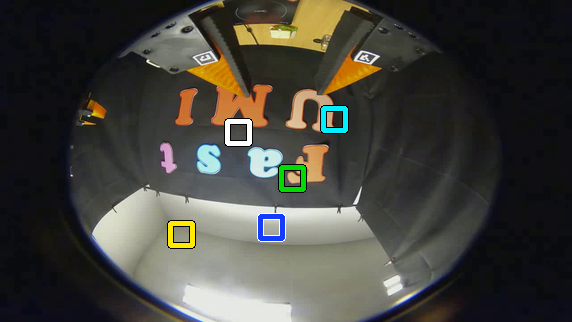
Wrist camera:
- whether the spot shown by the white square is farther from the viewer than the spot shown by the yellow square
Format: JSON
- {"value": false}
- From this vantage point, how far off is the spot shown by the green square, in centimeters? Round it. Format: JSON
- {"value_cm": 96}
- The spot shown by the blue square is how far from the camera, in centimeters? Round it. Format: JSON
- {"value_cm": 219}
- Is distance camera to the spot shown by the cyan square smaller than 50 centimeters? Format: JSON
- {"value": false}
